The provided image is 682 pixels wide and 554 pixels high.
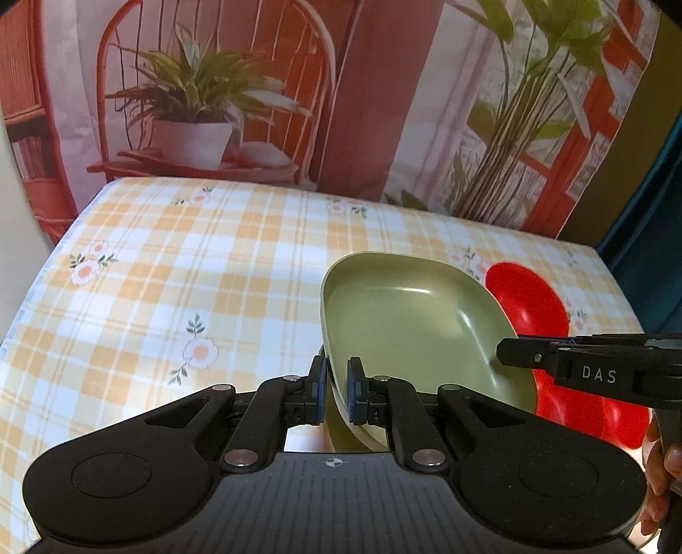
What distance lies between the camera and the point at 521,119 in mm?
394

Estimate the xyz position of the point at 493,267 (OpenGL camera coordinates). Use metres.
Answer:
(0.178, 0.022, -0.323)

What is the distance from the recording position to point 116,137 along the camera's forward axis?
433mm

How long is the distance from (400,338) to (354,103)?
0.371m

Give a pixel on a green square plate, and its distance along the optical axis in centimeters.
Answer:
(408,324), 21.8 centimeters

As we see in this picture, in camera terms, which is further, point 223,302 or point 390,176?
point 390,176

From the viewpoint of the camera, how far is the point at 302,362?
26.9cm

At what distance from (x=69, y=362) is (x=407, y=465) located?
0.304 m

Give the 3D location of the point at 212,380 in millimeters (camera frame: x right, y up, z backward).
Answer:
(-100, -77, -241)

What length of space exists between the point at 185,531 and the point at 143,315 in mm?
277

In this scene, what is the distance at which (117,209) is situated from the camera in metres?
0.352

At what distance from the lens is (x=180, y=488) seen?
0.150ft

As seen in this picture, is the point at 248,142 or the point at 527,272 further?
the point at 248,142

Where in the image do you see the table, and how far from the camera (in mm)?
[170, 277], 298 mm

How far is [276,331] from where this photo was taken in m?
0.285

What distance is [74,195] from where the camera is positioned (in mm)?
509

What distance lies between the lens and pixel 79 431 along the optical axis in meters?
0.178

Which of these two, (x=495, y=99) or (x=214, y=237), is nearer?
(x=214, y=237)

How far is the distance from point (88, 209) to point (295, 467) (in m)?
0.472
